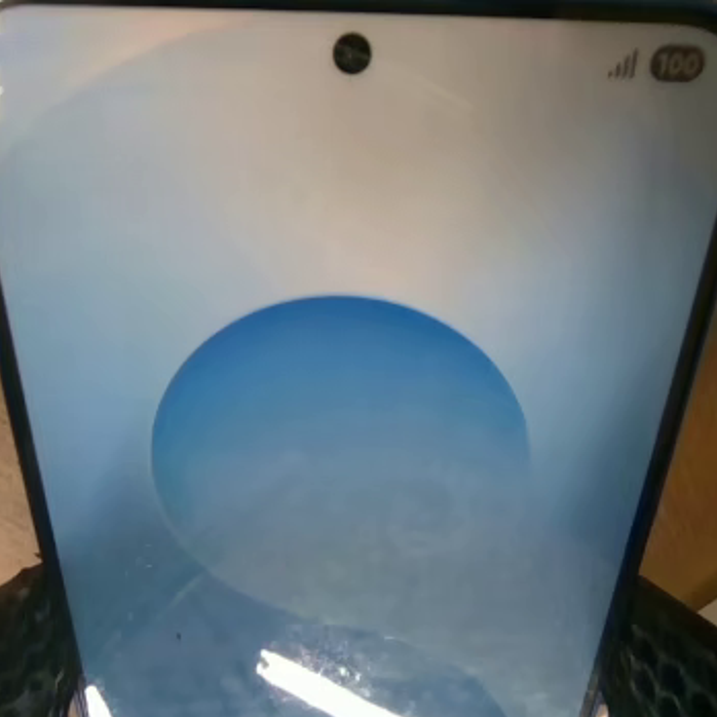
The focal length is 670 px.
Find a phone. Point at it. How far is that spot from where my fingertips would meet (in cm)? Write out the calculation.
Where the fingertips would meet: pixel (346, 607), depth ≈ 9.5 cm
Phone: pixel (354, 216), depth ≈ 6.4 cm
Forward = object depth − fingertip depth = 6.4 − 9.5 = -3.1 cm
Right of the fingertips ≈ 0.1 cm
Down from the fingertips ≈ -4.9 cm
Total distance = √(forward² + right² + down²) = √((-3.1)² + 0.1² + (-4.9)²) = 5.8 cm
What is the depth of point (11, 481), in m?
0.245
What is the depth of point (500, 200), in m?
0.063
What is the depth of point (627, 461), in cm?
7.4
